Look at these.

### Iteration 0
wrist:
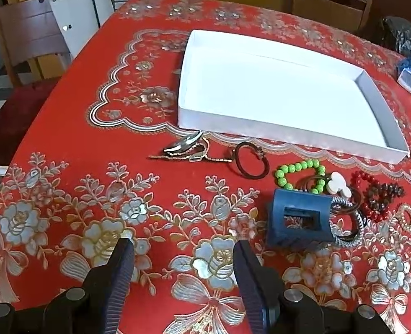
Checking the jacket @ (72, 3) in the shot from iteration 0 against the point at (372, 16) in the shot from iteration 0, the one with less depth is the jacket @ (72, 3) in the shot from iteration 0.

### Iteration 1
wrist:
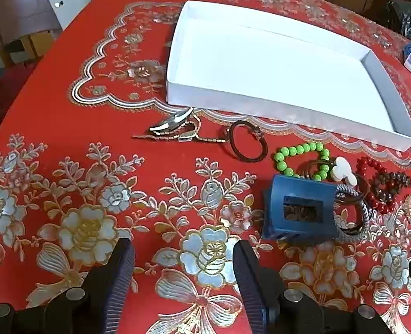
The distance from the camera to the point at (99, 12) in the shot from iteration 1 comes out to 36.8 cm.
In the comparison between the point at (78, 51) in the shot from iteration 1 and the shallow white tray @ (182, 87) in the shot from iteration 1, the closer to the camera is the shallow white tray @ (182, 87) in the shot from iteration 1.
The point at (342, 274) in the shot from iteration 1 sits 19.7 cm from the camera.
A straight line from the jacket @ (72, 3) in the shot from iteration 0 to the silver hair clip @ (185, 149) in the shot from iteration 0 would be 78.9 cm long.
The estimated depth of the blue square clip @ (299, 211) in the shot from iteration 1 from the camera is 21.2 cm.
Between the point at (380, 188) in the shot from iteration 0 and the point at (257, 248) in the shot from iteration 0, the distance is 19.9 cm.
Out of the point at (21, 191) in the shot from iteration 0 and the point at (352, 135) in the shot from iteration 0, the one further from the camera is the point at (352, 135) in the shot from iteration 0.
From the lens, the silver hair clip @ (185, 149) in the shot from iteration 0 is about 25.7 cm away.
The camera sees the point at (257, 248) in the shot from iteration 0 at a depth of 22.5 cm.
